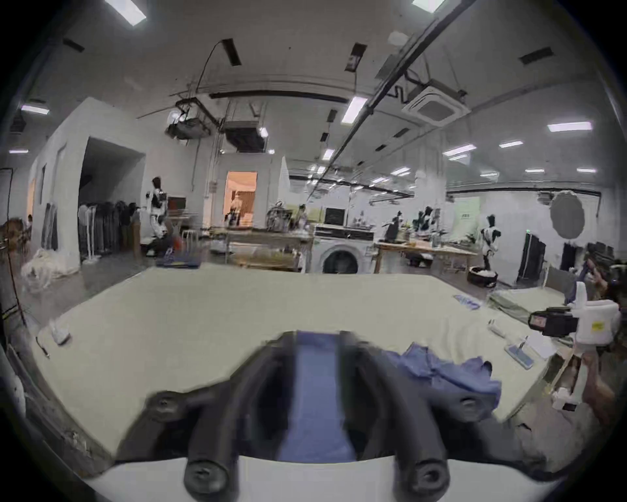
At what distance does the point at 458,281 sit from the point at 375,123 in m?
6.842

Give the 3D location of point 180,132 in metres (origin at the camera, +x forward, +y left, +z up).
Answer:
(4.010, 4.160, 3.693)

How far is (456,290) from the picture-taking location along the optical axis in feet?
3.366

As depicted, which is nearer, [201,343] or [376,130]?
[201,343]

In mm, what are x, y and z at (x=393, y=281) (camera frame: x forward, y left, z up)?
(1177, -542, -203)

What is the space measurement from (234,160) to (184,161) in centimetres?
185.8

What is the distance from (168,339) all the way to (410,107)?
4.374 meters

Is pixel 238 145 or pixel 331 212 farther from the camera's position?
pixel 331 212

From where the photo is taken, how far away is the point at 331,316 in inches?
27.30

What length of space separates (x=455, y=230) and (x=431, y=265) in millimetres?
1413

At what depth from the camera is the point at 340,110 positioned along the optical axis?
5762 mm

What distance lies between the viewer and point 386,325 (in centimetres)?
64.3

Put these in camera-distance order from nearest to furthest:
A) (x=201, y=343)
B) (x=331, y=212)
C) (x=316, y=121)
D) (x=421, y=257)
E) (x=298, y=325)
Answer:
(x=201, y=343)
(x=298, y=325)
(x=421, y=257)
(x=316, y=121)
(x=331, y=212)

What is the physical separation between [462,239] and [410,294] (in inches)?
188.35

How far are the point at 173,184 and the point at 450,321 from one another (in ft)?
21.708

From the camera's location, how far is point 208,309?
595 mm

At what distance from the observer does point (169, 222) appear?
12.053 feet

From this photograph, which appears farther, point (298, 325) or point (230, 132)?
point (230, 132)

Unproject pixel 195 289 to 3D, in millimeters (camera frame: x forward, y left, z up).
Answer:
(725, 537, -170)

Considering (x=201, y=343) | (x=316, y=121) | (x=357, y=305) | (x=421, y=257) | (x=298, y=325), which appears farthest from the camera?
(x=316, y=121)

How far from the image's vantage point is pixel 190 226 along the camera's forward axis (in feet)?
16.967

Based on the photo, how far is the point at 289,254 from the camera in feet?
7.531

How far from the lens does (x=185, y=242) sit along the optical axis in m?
3.884
